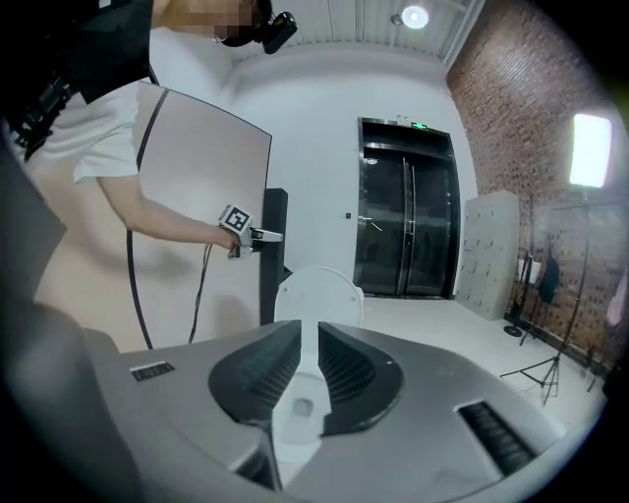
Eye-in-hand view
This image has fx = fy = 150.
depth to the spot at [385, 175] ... 2.28 m.
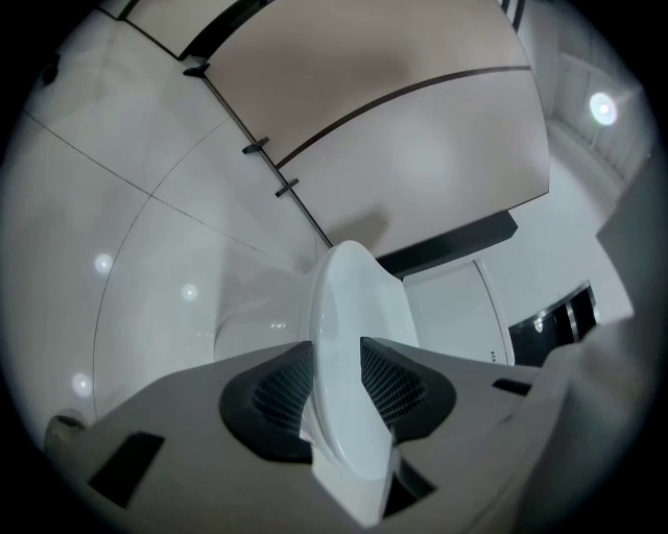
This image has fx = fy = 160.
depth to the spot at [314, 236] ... 1.02 m.
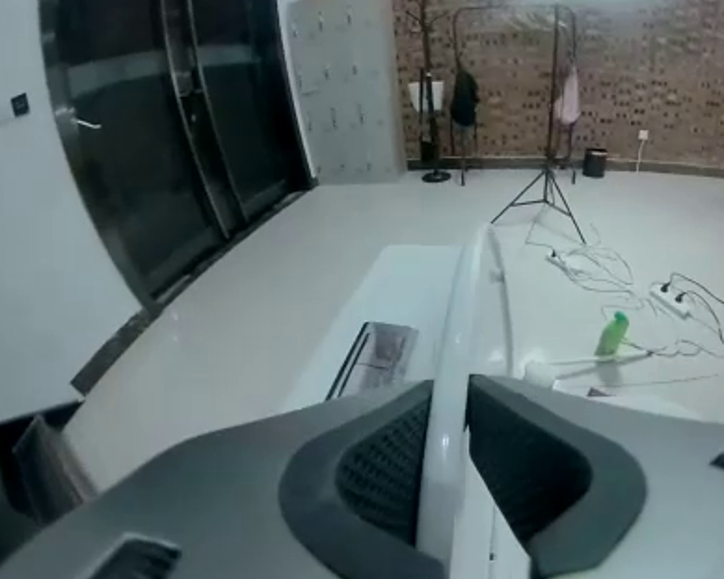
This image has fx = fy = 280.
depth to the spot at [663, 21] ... 0.77 m.
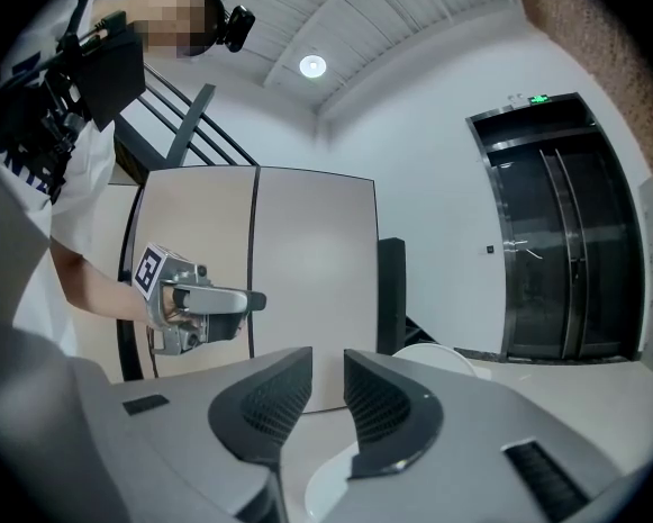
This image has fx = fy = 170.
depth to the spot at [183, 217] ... 0.92 m.
